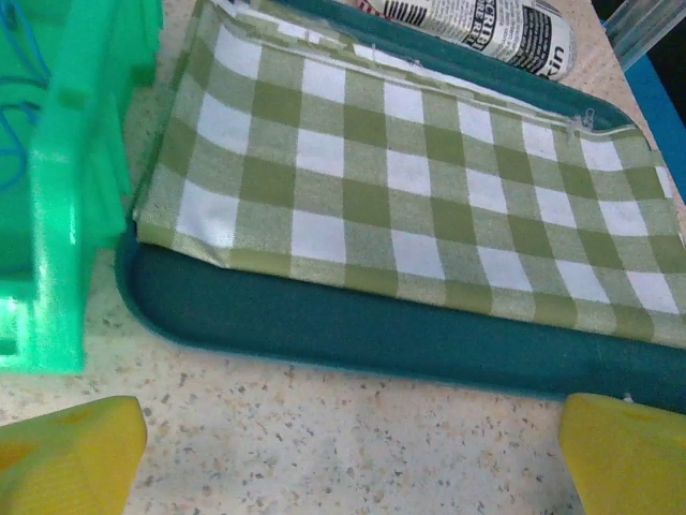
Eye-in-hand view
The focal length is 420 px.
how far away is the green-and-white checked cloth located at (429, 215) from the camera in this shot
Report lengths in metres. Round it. 0.21 m
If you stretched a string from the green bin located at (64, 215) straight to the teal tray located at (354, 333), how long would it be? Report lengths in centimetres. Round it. 11 cm
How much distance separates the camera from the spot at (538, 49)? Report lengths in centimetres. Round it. 28 cm
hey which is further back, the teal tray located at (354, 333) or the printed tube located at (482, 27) the printed tube
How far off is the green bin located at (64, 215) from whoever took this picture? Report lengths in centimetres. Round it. 10 cm
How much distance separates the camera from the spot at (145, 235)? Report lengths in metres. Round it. 0.16 m
